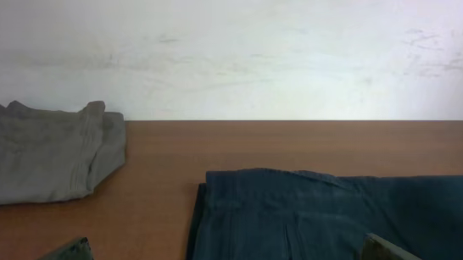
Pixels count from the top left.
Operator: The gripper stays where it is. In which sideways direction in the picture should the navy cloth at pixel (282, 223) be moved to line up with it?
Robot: Left
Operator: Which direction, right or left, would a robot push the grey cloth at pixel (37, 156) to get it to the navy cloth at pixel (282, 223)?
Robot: Right
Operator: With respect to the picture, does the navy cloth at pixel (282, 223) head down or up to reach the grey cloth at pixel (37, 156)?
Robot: Up
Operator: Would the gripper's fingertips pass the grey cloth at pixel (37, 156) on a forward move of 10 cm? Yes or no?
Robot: No
